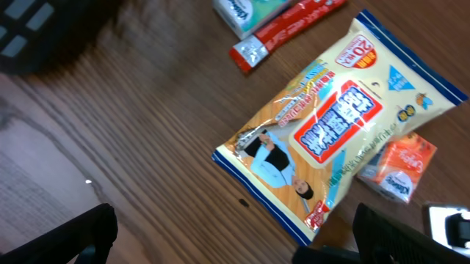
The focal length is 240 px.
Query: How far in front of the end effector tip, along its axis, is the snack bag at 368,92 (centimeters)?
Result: 15.2cm
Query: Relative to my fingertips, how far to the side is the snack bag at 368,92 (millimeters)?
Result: right 129mm
